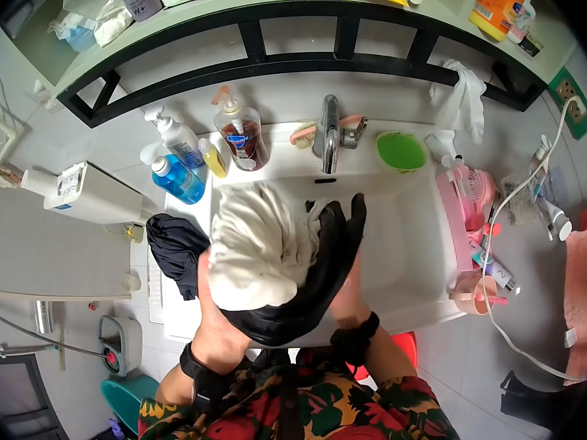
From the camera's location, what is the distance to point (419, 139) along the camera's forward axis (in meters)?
0.491

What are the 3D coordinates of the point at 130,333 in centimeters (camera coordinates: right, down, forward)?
(-118.8, 84.6, 117.6)

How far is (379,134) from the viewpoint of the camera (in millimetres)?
491

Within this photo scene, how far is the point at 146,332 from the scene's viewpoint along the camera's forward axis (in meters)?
1.190

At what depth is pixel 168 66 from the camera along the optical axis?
0.335m

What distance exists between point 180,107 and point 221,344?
1.475 ft

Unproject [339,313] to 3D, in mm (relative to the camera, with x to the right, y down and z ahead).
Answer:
(76, 150, 336)

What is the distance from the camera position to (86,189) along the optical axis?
49.4 centimetres

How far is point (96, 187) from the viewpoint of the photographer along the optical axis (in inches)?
21.37

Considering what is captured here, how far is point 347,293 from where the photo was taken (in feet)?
1.124

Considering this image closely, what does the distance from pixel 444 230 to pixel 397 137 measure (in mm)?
255

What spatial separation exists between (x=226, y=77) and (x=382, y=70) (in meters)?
0.190

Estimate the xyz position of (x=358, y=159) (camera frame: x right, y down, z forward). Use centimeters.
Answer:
(15.2, -13.9, 49.4)

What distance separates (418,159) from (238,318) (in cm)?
52.3

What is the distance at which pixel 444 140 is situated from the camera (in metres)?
0.490

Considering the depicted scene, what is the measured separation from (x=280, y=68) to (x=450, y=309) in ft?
1.983

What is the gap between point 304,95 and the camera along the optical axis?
42.7 cm

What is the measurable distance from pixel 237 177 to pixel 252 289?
395 mm
